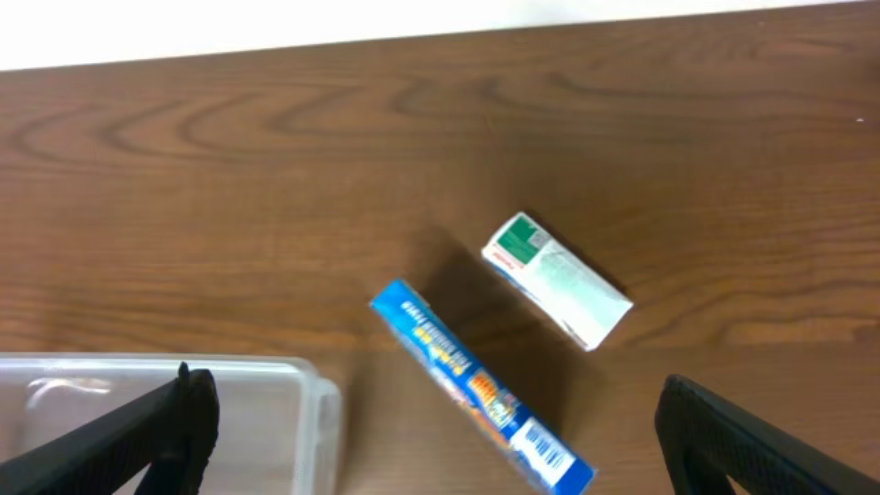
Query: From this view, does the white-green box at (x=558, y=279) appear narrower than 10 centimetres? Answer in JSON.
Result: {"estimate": true}
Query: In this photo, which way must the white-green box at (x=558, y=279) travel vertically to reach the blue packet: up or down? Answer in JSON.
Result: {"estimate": "down"}
